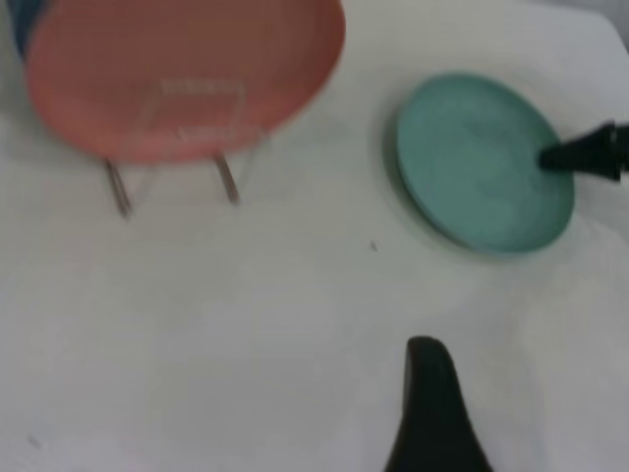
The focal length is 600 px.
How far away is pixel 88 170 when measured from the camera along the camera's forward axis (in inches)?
16.74

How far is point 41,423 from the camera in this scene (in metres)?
0.352

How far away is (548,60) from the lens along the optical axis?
0.730m

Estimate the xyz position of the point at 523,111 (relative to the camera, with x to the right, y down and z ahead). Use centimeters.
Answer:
(21.5, -14.0, 64.5)

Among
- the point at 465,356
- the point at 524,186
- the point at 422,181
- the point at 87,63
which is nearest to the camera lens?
the point at 87,63

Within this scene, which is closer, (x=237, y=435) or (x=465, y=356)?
(x=237, y=435)

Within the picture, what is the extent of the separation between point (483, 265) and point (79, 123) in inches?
14.03

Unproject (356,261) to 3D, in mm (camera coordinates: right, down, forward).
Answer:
(29, 15, 493)

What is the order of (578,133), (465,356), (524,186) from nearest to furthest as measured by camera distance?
1. (465,356)
2. (524,186)
3. (578,133)

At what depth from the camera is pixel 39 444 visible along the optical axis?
0.347 meters

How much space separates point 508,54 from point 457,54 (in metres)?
0.080

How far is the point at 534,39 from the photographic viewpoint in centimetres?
73.4

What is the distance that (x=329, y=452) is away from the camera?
41.9cm

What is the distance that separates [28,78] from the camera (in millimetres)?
337

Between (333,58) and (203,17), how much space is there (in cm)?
9.5

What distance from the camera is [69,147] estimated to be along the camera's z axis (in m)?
0.426

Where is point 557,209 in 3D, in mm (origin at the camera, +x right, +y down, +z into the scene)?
(233, -33, 598)

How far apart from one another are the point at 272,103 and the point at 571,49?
482mm

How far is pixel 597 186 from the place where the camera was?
67.2 cm

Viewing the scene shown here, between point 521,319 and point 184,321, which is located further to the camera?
point 521,319

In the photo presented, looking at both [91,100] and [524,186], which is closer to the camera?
[91,100]

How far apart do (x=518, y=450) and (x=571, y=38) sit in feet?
1.763

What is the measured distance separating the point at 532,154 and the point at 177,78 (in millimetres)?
388
